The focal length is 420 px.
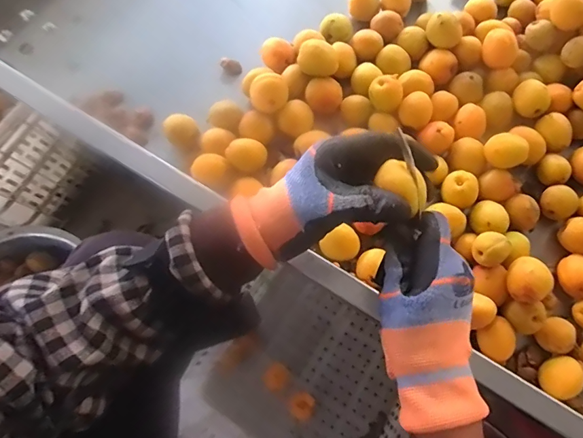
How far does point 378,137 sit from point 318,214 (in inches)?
2.95

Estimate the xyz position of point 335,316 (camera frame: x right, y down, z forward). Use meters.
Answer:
(0.093, 0.190, 0.849)

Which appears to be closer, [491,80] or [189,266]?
[189,266]

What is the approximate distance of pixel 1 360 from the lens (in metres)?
0.298

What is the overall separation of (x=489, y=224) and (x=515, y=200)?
48 mm

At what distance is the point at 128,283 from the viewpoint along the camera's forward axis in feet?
1.112

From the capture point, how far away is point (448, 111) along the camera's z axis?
0.491 m

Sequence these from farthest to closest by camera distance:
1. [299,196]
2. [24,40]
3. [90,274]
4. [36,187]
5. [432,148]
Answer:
[36,187]
[24,40]
[432,148]
[90,274]
[299,196]

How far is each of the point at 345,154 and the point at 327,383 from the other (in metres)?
0.616

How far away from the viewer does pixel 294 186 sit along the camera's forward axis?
0.316 metres

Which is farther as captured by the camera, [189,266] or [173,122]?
[173,122]

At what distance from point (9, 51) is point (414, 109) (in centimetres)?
55.8

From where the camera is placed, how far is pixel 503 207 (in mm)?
449

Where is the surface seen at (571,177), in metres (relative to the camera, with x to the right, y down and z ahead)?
(0.335, -0.050, 0.462)

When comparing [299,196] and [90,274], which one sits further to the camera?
[90,274]

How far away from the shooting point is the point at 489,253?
408mm

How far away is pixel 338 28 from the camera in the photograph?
0.532m

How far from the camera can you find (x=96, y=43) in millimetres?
639

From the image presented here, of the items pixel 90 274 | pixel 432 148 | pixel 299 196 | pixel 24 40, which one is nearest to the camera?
pixel 299 196

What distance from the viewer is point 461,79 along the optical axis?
501 mm

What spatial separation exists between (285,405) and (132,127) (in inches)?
21.60

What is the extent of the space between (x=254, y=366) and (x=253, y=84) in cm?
55.1

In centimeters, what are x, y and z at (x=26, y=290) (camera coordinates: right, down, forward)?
(-19.0, 5.0, 34.9)
